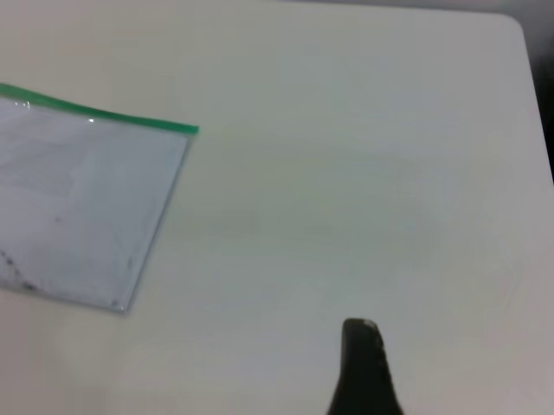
> Pick the nearer of the point at [129, 290] and the point at [397, 101]. Format: JSON
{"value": "point at [129, 290]"}
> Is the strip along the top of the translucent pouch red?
No, it is green.
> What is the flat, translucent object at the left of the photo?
A plastic zip bag.
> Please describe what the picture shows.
A clear, flat pouch with a coloured edge lies on a pale, smooth surface, with a dark gripper tip visible at the bottom of the view.
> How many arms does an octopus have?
An octopus has eight arms.
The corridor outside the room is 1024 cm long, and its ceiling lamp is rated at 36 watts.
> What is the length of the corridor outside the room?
The corridor is 1024 cm long.
